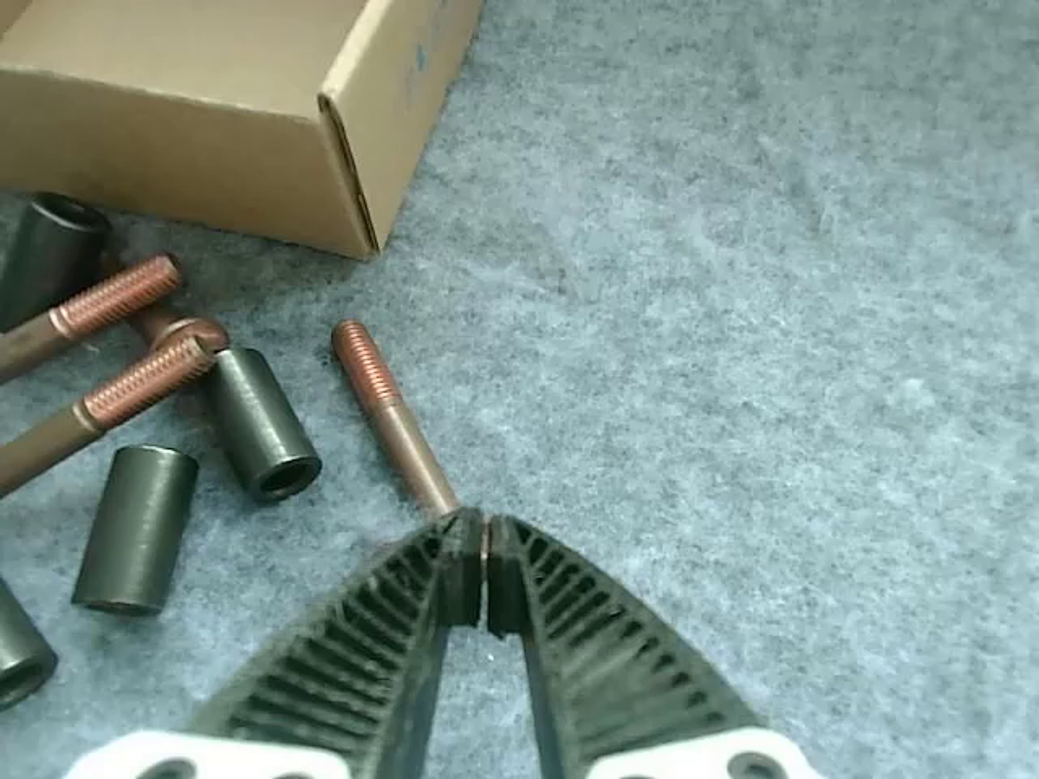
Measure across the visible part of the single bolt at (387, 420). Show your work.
Real size ≈ 1.0 cm
Edge pixels: (372, 429), (410, 409)
Size in the image = √((410 - 372)² + (429 - 409)²) = 43 px
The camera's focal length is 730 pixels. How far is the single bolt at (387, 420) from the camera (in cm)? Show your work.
Distance from the camera = focal length · real size / size in the image = 730 · 1.0 / 43 = 17.0 cm
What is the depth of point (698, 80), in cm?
23.3
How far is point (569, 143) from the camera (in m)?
0.221
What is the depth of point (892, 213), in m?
0.210
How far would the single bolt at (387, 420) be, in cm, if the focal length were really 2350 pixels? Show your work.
Distance from the camera = focal length · real size / size in the image = 2350 · 1.0 / 43 = 54.7 cm
